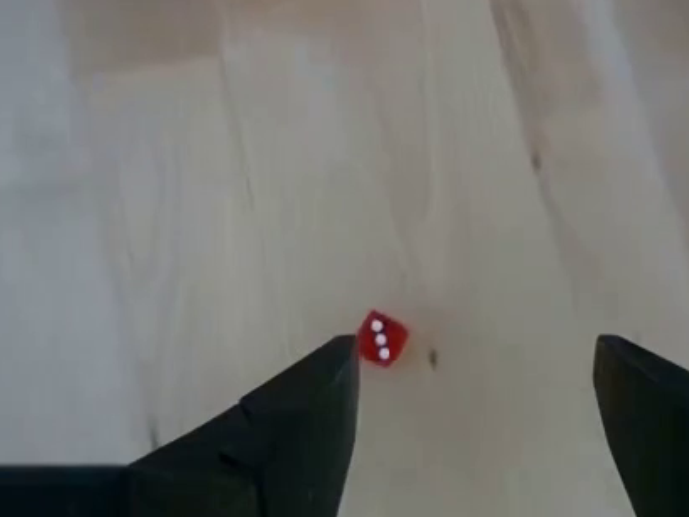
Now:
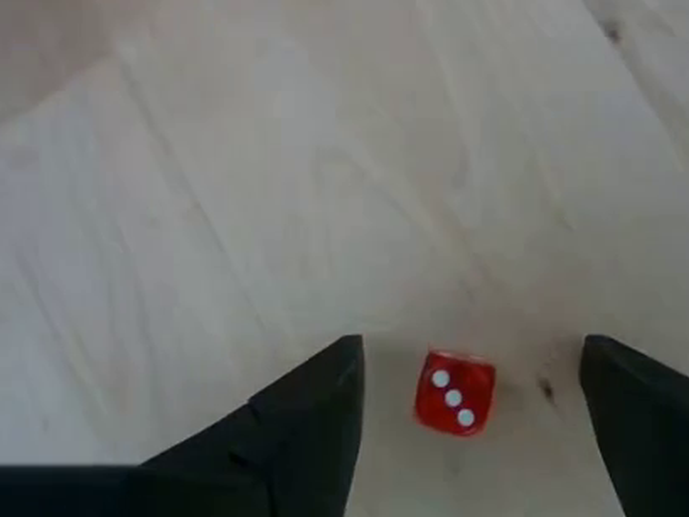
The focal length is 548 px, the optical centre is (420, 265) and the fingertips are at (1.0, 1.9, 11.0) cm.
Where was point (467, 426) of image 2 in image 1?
[384, 360]
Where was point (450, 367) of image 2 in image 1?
[383, 320]
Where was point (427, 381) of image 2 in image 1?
[367, 326]
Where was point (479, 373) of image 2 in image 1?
[398, 328]
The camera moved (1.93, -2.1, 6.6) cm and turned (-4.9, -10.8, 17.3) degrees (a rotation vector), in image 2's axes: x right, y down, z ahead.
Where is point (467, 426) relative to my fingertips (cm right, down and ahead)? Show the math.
In image 1: (384, 360)
Lens distortion: small
With the camera's turn undone = (384, 360) rotated by (4.9, 10.8, -17.3) degrees = (509, 304)
Disparity in y = 304 - 426 = -122 px
Pixels from centre = 304 - 265 = 39 px
Depth = (focal length * move down - pixels from centre * move ahead) / disparity = (548 * (-2.1) - 39 * 6.6) / (-122) = (-1150.8 - 257.4) / (-122) = -1408.2 / (-122) = 11.5 cm
Right of the camera = (x - centre x) * depth / focal length = (467 - 420) * 11.5 / 548 = 1.0 cm
Down from the camera = (y - centre y) * depth / focal length = (426 - 265) * 11.5 / 548 = 3.4 cm
Offset = (right, down, depth) - fingertips = (1.0, 3.4, 11.5) - (1.0, 1.9, 11.0) = (0.0, 1.5, 0.5) cm
Between the fingers? maybe
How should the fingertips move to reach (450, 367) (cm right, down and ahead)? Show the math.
In image 1: (383, 320)
Lens distortion: small
With the camera's turn undone = (383, 320) rotated by (4.9, 10.8, -17.3) degrees = (496, 267)
Disparity in y = 267 - 367 = -100 px
Pixels from centre = 267 - 265 = 2 px
Depth = (focal length * move down - pixels from centre * move ahead) / disparity = (548 * (-2.1) - 2 * 6.6) / (-100) = (-1150.8 - 13.2) / (-100) = -1164 / (-100) = 11.6 cm
Right of the camera = (x - centre x) * depth / focal length = (450 - 420) * 11.6 / 548 = 0.6 cm
Down from the camera = (y - centre y) * depth / focal length = (367 - 265) * 11.6 / 548 = 2.2 cm
Offset = (right, down, depth) - fingertips = (0.6, 2.2, 11.6) - (1.0, 1.9, 11.0) = (-0.4, 0.3, 0.6) cm
Between the fingers? maybe
